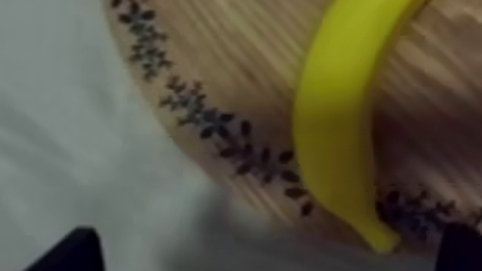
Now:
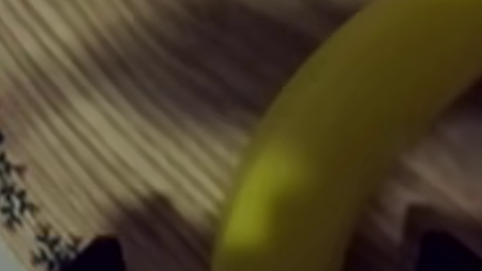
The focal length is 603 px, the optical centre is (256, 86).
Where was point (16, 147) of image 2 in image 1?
[163, 22]
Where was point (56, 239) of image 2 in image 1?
[182, 85]
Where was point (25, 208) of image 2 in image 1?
[162, 64]
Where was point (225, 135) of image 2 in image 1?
[309, 12]
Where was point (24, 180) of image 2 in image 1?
[165, 44]
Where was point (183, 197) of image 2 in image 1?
[276, 54]
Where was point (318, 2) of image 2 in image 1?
out of view
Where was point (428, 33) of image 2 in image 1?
out of view
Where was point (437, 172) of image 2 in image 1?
[438, 38]
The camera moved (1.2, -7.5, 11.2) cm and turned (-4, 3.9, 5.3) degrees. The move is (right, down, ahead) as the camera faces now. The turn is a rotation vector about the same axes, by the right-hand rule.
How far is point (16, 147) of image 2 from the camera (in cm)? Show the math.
Same point in image 1: (163, 22)
Lens distortion: too large to triangulate
Depth ≈ 21.0 cm
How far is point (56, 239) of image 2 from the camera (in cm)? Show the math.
Same point in image 1: (182, 85)
Lens distortion: too large to triangulate
Depth ≈ 21.3 cm
